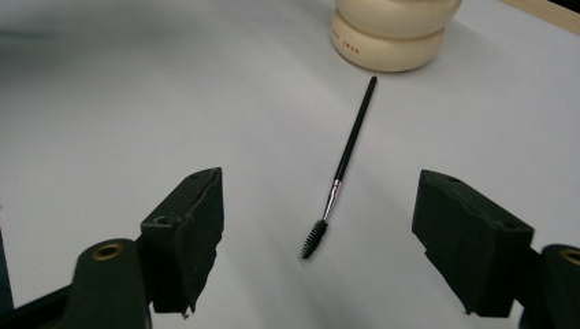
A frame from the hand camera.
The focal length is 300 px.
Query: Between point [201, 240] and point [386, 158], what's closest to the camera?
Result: Point [201, 240]
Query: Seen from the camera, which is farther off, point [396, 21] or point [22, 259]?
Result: Point [396, 21]
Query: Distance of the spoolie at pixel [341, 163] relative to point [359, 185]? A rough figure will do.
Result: About 2 centimetres
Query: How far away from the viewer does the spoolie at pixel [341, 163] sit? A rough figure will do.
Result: About 20 centimetres
